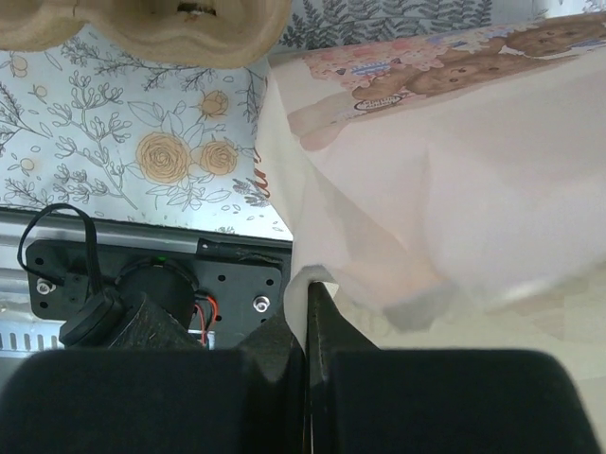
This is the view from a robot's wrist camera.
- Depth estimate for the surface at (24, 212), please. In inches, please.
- approx. 12.5 in
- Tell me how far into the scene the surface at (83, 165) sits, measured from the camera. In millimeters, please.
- approx. 305 mm
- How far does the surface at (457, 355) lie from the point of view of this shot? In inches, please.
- approx. 1.3 in
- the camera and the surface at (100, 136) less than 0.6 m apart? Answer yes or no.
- yes
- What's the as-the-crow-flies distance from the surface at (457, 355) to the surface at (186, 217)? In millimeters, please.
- approx. 313 mm
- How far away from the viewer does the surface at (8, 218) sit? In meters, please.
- approx. 0.316 m
